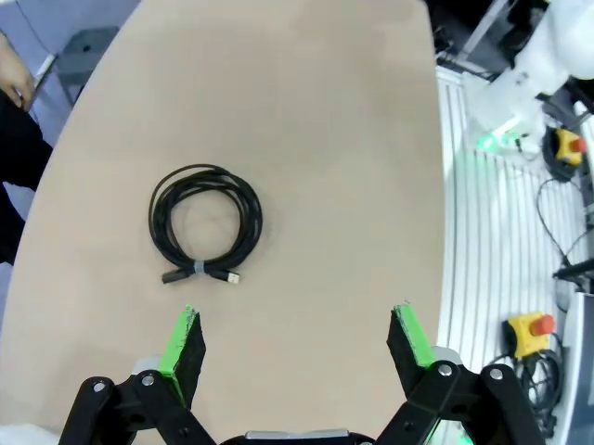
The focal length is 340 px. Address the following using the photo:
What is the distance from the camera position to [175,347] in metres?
0.114

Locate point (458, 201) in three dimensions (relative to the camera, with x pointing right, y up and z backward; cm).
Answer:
(33.0, 5.6, -62.6)

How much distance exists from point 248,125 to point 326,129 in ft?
0.364

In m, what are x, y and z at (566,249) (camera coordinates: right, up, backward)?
(0.661, -0.050, -0.632)

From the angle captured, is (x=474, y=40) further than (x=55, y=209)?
Yes

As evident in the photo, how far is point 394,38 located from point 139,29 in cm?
47.7

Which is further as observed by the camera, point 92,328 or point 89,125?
point 89,125

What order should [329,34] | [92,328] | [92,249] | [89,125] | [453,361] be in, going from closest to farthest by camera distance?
1. [453,361]
2. [92,328]
3. [92,249]
4. [89,125]
5. [329,34]

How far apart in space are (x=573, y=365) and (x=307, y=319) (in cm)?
61.8

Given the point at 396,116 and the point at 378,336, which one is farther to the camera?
the point at 396,116

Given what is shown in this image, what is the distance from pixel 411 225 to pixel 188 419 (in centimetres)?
41.2

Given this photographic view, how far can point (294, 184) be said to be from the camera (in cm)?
43.8

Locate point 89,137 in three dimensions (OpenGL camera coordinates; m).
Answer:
(-0.308, 0.137, -0.425)

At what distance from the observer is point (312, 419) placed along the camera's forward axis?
356mm

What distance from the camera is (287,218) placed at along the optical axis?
42.3 centimetres

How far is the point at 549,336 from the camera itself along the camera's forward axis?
1.860 feet

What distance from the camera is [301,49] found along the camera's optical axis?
51.1 centimetres

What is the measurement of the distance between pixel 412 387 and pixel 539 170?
83.0cm

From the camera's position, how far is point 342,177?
1.470ft

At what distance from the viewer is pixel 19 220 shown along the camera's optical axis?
69.6 cm

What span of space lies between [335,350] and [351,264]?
4.26 inches

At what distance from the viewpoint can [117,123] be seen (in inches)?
17.17

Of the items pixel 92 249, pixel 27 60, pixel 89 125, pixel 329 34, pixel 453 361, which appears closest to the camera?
pixel 453 361
